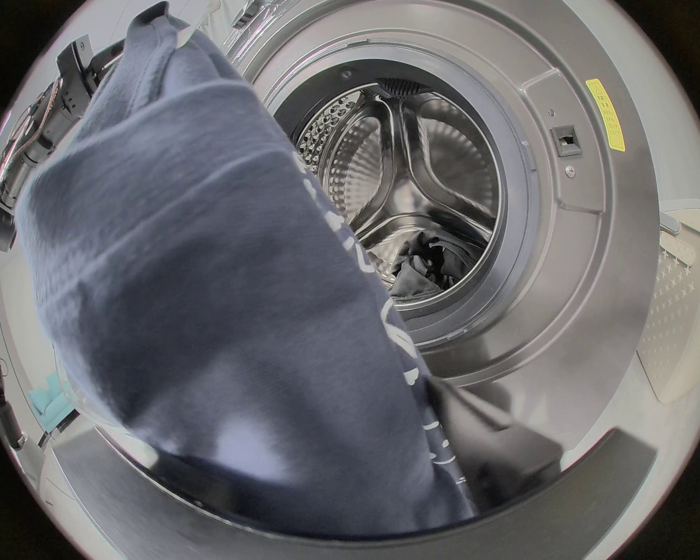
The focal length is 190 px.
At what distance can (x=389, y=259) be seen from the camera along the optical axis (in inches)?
19.98

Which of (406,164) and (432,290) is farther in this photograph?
(406,164)

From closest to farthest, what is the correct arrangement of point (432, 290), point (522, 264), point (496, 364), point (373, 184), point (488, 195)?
point (522, 264), point (496, 364), point (432, 290), point (488, 195), point (373, 184)

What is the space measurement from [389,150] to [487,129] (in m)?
0.34

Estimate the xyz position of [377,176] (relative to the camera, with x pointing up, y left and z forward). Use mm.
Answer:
(245, -65, 415)

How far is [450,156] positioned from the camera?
1.085 ft

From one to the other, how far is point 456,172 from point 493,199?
10.0 cm

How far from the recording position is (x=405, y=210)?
418mm

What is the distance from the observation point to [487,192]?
32.9 centimetres

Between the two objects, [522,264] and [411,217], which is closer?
[522,264]

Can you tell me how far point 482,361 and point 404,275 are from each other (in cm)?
17.3

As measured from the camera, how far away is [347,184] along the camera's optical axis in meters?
0.47

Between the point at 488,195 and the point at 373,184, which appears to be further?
the point at 373,184

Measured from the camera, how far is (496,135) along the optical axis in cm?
9.0

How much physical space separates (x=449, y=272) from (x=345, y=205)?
1.143 ft

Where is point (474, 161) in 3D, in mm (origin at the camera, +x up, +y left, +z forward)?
(249, -263, 315)

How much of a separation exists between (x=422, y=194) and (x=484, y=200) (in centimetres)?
13.8

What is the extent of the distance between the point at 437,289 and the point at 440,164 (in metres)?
0.28

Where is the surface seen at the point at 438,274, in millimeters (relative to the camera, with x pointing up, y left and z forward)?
(9, -138, 280)

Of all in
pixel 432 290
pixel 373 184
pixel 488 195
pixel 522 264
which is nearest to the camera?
pixel 522 264

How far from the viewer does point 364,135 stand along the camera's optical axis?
0.39 m

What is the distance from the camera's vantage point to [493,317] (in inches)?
5.77

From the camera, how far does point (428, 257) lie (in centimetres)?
29.1
